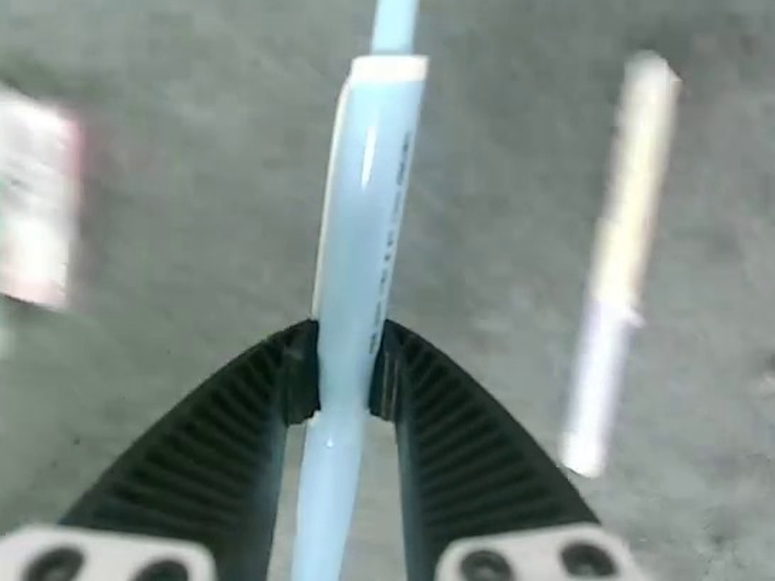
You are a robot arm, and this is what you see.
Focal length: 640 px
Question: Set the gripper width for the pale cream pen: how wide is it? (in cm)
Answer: about 1.8 centimeters

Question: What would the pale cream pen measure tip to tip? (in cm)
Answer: about 14.9 centimeters

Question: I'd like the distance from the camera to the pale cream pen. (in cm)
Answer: about 20.8 centimeters

